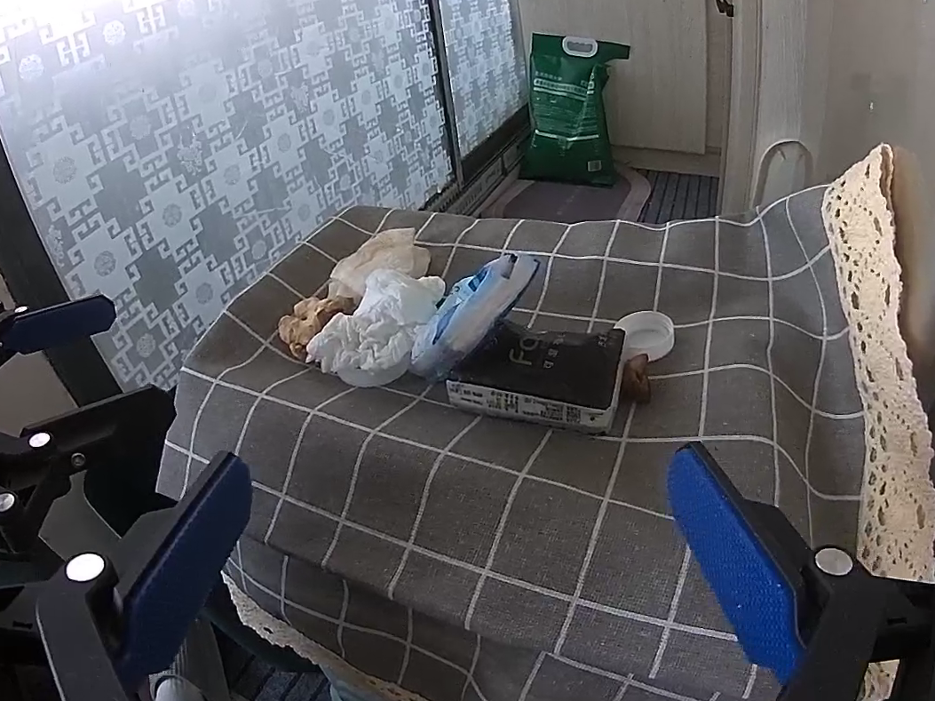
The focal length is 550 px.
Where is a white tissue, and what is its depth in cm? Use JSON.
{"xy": [368, 348], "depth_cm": 25.4}
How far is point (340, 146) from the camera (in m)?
0.870
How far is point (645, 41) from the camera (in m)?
1.285
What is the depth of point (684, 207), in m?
1.294
